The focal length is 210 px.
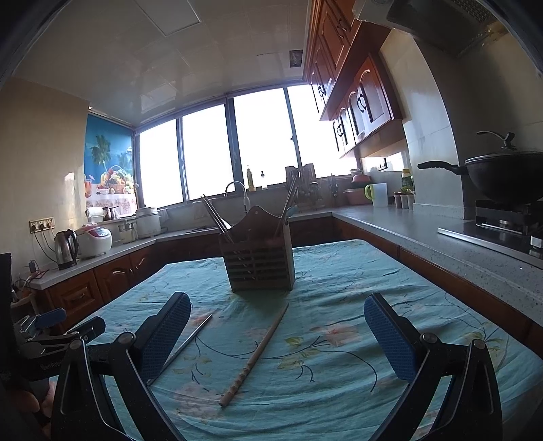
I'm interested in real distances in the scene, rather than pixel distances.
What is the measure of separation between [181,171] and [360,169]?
1954mm

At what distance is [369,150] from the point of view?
1578 millimetres

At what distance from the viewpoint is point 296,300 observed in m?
0.377

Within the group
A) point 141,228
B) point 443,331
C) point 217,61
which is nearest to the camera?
point 443,331

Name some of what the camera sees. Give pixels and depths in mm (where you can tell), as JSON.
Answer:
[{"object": "wooden chopstick", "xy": [255, 353], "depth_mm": 237}, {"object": "wok", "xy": [502, 173]}, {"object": "floral teal tablecloth", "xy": [339, 305], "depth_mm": 325}, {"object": "metal chopstick", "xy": [190, 339], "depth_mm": 282}]

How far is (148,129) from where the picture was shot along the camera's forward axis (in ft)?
6.895

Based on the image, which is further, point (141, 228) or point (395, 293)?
point (141, 228)

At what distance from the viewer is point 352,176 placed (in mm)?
1907

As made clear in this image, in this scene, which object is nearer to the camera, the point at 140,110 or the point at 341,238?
the point at 341,238

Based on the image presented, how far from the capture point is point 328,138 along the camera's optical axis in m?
2.027

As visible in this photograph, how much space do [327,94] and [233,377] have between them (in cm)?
173.4

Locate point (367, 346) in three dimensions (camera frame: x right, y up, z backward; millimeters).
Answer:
(111, -138, -209)

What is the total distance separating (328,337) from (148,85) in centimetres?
234.8

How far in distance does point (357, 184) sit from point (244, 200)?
3.319 feet

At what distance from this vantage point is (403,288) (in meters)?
0.318

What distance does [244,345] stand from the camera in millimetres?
260

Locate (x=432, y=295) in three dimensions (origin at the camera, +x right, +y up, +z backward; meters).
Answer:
(0.265, -0.106, -0.270)

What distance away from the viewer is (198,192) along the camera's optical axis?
7.249 feet
